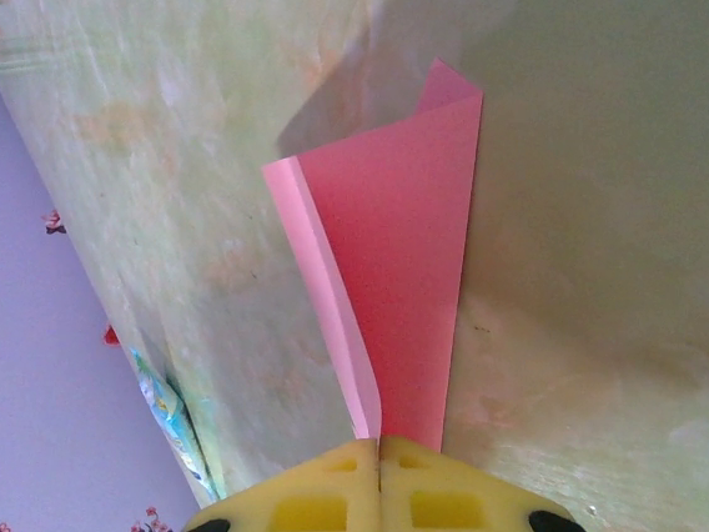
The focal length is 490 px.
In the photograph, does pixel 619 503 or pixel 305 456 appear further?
pixel 305 456

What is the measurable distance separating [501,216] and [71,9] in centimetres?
28.4

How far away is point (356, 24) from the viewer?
11.6cm

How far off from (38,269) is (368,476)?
72.1 centimetres

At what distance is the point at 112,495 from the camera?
65.6cm

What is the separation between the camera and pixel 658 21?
0.07 metres

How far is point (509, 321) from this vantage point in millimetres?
114

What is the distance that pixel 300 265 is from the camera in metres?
0.18

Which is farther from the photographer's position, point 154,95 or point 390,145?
point 154,95

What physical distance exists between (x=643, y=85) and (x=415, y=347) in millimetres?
84

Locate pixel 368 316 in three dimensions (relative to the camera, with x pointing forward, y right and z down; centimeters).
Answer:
(13.6, 0.4, 1.4)

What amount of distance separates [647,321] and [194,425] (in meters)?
0.44

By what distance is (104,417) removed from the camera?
0.67 meters

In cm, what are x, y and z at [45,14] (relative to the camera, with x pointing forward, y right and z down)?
(31.7, -19.9, -16.2)

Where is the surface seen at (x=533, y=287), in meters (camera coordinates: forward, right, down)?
(0.105, 0.039, 0.005)

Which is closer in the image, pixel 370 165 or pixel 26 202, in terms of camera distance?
pixel 370 165

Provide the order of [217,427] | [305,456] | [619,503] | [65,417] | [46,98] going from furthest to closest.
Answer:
[65,417] > [46,98] > [217,427] > [305,456] > [619,503]

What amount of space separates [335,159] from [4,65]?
542 mm

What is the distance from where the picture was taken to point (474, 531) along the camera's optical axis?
0.194 feet

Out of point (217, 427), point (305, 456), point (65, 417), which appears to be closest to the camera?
point (305, 456)

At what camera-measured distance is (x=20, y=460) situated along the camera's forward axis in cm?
61.3

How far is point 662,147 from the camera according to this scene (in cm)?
7.6

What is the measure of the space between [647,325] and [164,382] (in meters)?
0.43
